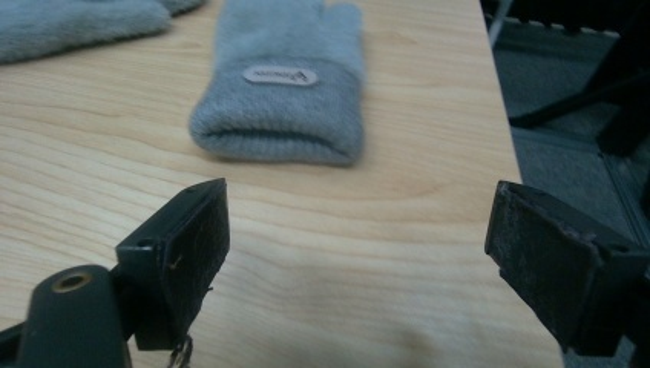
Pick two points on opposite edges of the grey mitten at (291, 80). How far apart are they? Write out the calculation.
Physical span: about 8.1 cm
Edges: (213, 76), (361, 84)
Span in the image = sqrt((361 - 213)^2 + (84 - 76)^2) = 148 px
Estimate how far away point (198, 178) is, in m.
0.164
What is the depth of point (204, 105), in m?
0.157
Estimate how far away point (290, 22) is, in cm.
21.3
